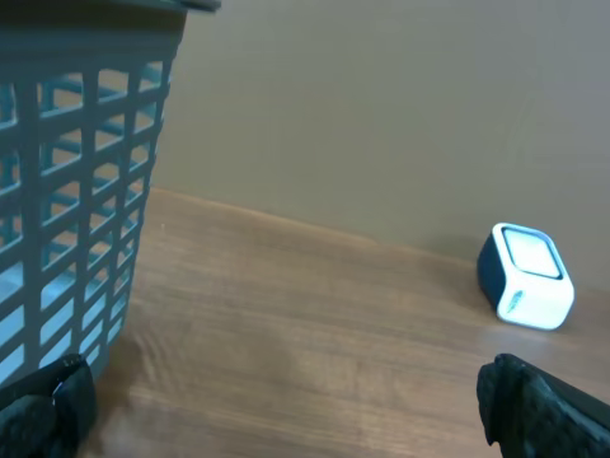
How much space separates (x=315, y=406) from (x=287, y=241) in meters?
0.276

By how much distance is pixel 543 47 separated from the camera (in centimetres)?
52.7

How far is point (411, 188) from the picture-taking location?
0.620 meters

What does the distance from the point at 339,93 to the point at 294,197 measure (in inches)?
6.58

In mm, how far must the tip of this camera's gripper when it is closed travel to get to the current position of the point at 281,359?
298

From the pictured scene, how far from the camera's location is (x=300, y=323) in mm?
431

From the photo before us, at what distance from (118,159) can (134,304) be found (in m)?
0.226

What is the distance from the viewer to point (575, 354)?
0.500m

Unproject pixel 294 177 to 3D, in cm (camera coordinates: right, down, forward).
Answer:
(-1.7, -7.7, 62.2)

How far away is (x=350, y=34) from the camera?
1.741 feet

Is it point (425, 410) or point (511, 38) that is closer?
point (425, 410)

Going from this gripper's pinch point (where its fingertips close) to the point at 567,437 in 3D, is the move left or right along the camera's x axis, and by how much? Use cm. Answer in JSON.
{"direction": "right", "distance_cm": 4.9}

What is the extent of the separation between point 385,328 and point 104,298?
0.302m

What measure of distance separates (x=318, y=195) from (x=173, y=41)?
423 millimetres

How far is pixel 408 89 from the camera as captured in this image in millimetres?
558

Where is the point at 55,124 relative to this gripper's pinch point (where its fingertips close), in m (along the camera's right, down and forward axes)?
(-0.090, -0.073, 0.056)

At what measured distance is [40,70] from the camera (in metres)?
0.134

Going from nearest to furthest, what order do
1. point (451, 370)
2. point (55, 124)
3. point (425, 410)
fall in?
point (55, 124), point (425, 410), point (451, 370)

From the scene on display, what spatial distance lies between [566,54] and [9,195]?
2.033ft

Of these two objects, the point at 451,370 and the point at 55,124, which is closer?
the point at 55,124

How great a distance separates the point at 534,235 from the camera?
0.579 metres

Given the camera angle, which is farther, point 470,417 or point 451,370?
point 451,370

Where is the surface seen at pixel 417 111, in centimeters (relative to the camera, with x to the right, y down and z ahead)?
(15.4, -16.1, 56.9)

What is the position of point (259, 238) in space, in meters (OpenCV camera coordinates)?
(-0.063, 0.013, 0.572)

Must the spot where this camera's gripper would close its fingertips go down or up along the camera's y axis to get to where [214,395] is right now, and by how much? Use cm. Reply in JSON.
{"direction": "down", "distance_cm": 9.9}

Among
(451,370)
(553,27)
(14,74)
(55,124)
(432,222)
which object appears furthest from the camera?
(432,222)

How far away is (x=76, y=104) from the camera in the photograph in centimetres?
16.5
